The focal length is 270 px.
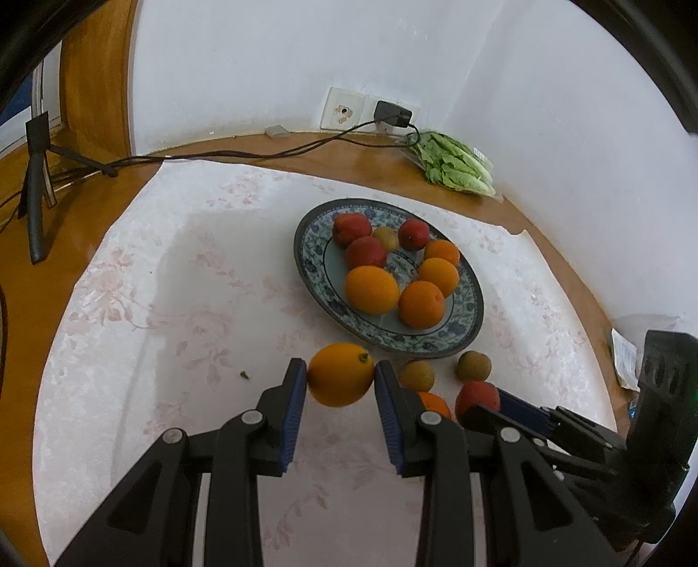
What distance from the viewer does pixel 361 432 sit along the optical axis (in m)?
0.142

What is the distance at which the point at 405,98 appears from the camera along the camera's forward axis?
0.459 meters

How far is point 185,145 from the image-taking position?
30.0 centimetres

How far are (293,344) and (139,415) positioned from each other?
0.106 m

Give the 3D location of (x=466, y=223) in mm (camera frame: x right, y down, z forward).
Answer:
(187, -109, 347)

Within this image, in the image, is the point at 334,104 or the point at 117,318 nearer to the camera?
the point at 117,318

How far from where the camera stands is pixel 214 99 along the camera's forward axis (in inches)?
10.84

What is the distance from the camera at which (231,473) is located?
0.175 feet

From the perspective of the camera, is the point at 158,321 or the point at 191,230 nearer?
the point at 158,321

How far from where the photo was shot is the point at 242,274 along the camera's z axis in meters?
0.185

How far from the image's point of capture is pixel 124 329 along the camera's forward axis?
5.15 inches

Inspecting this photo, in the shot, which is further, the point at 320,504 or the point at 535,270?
the point at 535,270

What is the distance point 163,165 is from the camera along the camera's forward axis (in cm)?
24.8

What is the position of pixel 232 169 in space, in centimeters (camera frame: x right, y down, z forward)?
(-12.5, -15.2, 27.3)

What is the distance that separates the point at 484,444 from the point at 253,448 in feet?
0.234

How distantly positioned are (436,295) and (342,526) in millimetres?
157

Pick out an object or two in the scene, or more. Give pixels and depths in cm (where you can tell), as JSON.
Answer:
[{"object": "blue patterned plate", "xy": [469, 325], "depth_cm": 20.1}, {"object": "orange", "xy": [341, 374], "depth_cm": 11.1}, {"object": "cable", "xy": [217, 155]}]

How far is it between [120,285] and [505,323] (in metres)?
0.347
